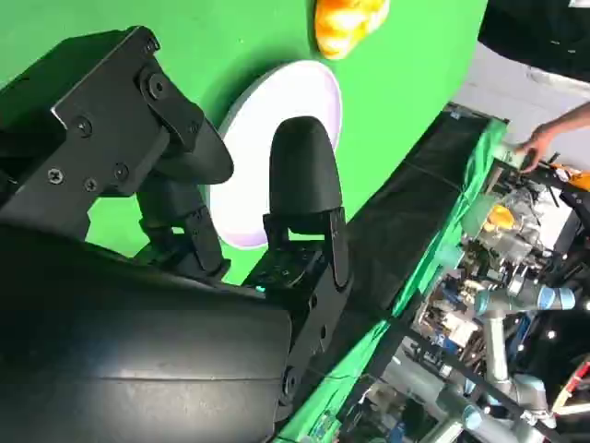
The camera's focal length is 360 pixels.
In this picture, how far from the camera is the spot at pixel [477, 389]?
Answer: 1.201 meters.
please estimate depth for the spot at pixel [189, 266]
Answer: 0.136 meters.
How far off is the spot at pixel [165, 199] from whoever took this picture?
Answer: 0.131 meters.
